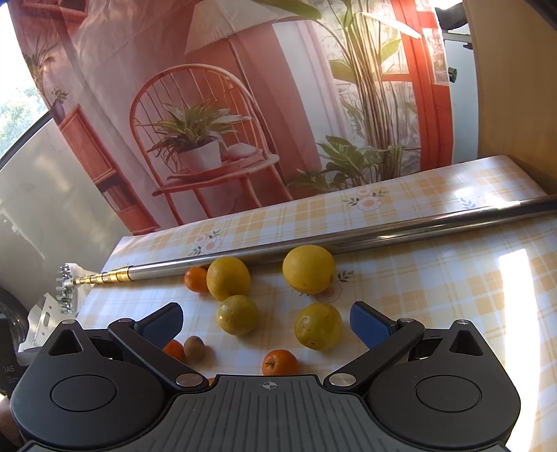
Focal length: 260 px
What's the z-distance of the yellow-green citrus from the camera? 8.7in
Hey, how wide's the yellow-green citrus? 1.8in
